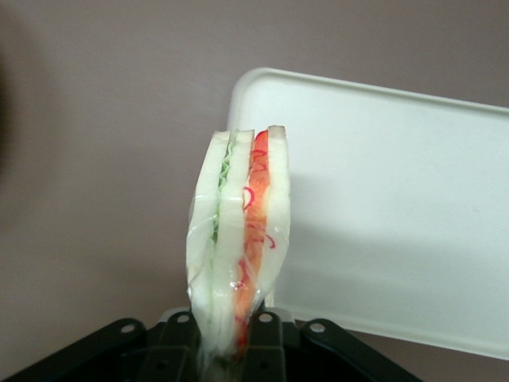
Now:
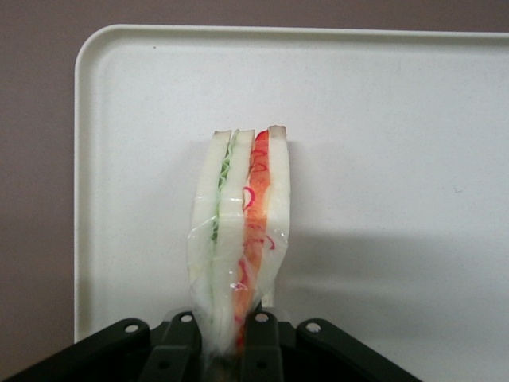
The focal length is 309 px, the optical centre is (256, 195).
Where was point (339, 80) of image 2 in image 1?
[408, 125]
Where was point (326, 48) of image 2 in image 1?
[403, 101]
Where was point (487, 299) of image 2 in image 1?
[480, 283]
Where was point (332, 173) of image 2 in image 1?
[392, 186]
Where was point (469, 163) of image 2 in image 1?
[486, 192]
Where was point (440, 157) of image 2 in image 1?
[467, 185]
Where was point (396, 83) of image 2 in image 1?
[446, 132]
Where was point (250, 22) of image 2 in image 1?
[354, 75]
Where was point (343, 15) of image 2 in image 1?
[418, 80]
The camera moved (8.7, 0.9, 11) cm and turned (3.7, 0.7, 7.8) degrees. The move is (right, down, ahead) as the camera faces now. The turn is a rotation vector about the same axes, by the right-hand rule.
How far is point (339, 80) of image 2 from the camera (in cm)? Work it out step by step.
In image 1: (408, 125)
Lens distortion: small
Corrected for the turn = (408, 125) rotated by (-3.7, -0.7, -7.8) degrees = (392, 127)
Disparity in x = 392 - 339 = 53 px
Pixels from centre = 392 - 256 = 136 px
Depth = (focal length * move right - pixels from centre * move ahead) / disparity = (309 * 8.7 - 136 * 11) / 53 = (2688.3 - 1496) / 53 = 1192.3 / 53 = 22.5 cm
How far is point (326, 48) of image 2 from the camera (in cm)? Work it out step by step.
In image 1: (403, 101)
Lens distortion: small
Corrected for the turn = (403, 101) rotated by (-3.7, -0.7, -7.8) degrees = (383, 105)
Disparity in x = 383 - 326 = 57 px
Pixels from centre = 383 - 256 = 127 px
Depth = (focal length * move right - pixels from centre * move ahead) / disparity = (309 * 8.7 - 127 * 11) / 57 = (2688.3 - 1397) / 57 = 1291.3 / 57 = 22.7 cm
